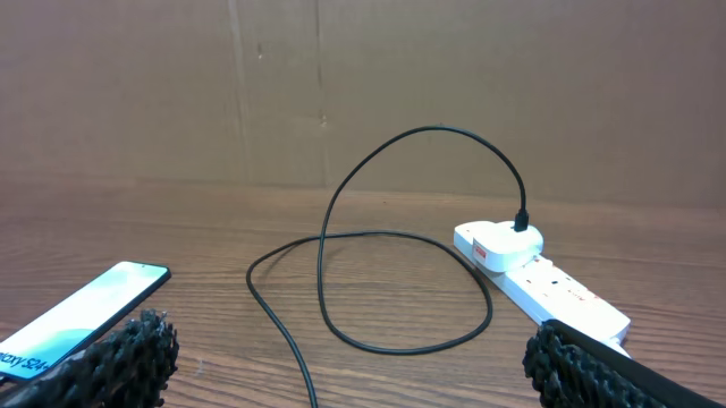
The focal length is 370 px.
- Tell me: pixel 663,359 or pixel 144,213, which is nearer the camera?
- pixel 663,359
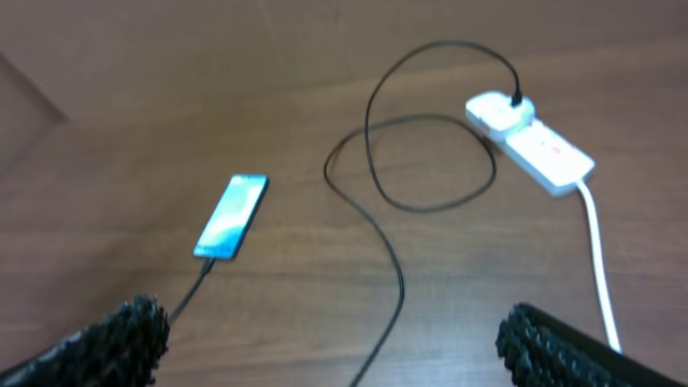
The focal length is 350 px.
- Tell me: pixel 45,190 or pixel 589,191, which is nearer the camera?
- pixel 589,191
